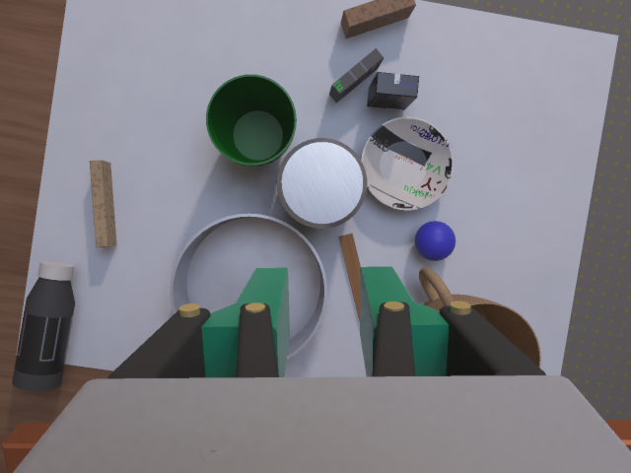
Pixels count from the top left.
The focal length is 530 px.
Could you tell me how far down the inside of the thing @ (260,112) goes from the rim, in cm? 8.4
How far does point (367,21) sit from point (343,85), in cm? 6.6
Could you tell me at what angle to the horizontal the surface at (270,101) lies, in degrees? 80
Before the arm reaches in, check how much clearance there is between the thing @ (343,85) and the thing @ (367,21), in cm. 2.7
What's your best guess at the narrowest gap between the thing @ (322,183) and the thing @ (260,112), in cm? 0.5
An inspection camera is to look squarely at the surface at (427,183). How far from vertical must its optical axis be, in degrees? 41
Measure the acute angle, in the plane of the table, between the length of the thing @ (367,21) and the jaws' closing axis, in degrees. 18
